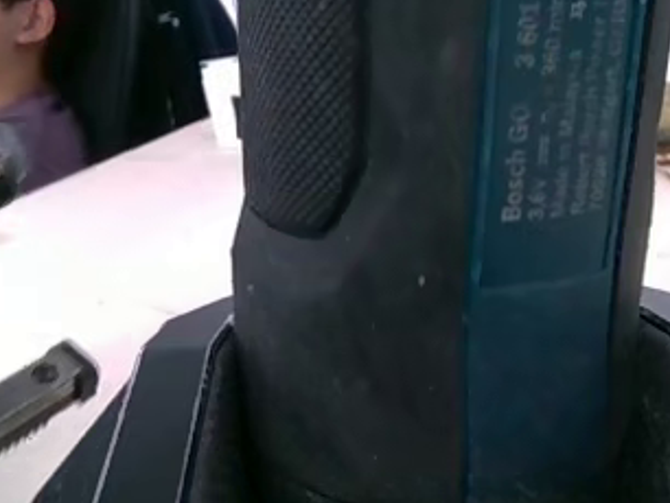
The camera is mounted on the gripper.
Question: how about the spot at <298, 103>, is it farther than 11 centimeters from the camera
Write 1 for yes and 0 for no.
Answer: 0

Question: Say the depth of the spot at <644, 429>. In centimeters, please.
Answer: roughly 7.7 centimeters

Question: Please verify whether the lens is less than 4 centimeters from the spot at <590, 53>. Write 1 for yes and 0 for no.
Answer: 0

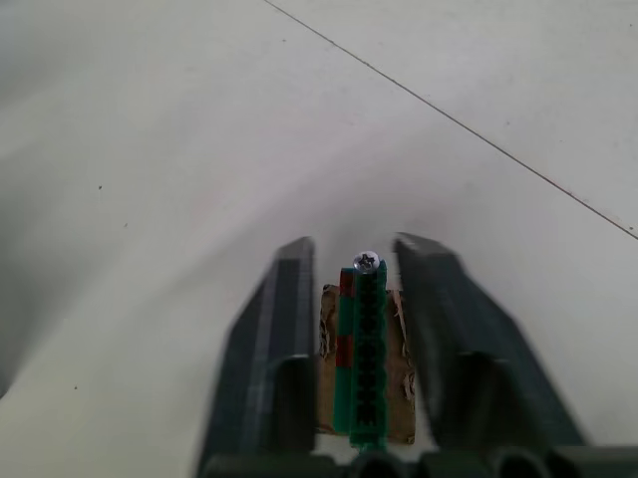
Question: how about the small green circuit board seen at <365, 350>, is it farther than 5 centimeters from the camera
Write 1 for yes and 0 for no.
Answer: 1

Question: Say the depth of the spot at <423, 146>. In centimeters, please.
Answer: roughly 15.8 centimeters

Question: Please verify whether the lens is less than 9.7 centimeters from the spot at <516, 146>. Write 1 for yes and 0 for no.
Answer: 0

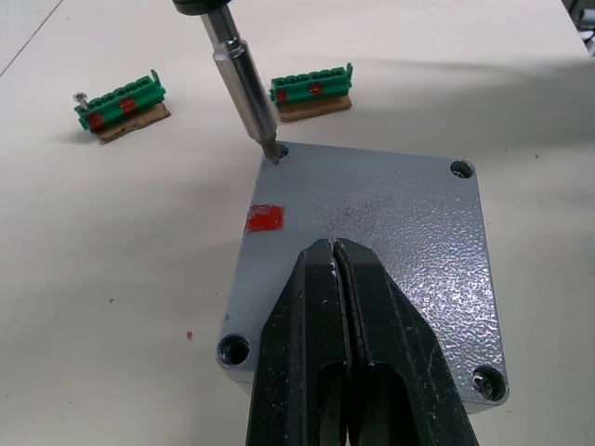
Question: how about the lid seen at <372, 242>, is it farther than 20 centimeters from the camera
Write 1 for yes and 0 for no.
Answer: 0

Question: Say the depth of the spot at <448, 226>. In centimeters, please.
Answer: roughly 10.4 centimeters

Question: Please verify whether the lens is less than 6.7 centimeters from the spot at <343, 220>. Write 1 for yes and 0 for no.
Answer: 0

